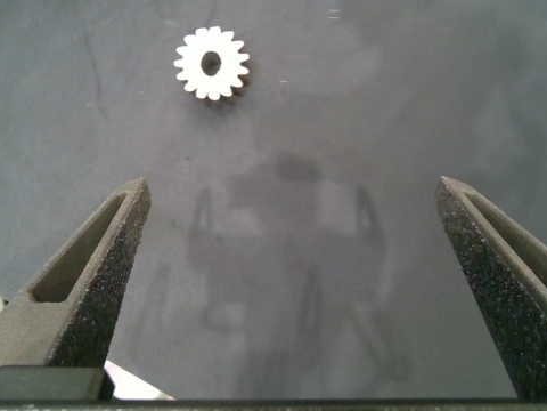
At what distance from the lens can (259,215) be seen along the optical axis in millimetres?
251

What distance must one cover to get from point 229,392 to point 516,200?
0.770 ft

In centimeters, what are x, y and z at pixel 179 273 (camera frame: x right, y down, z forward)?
(-6.6, 4.7, 25.6)

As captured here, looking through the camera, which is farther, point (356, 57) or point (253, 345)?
point (253, 345)

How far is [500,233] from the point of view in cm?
10.0

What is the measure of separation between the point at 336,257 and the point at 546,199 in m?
0.140

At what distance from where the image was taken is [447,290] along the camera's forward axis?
0.253 meters

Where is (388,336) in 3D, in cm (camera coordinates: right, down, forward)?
(7.8, 9.0, 25.7)

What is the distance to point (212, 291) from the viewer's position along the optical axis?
0.843ft

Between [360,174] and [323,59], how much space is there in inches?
3.05

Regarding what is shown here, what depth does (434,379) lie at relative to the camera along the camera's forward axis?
259 mm

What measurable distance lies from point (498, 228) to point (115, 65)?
0.787 feet

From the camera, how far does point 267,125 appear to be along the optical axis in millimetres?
244

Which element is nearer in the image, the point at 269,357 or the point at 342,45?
the point at 342,45

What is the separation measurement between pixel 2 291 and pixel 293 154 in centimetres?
23.3

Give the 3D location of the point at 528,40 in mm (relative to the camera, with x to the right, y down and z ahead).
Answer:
(158, -103, 236)

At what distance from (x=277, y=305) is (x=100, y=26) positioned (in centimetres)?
22.2

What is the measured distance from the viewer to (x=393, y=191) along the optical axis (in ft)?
0.811

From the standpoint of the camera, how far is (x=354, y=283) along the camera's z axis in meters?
0.254

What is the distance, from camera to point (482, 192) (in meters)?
0.246
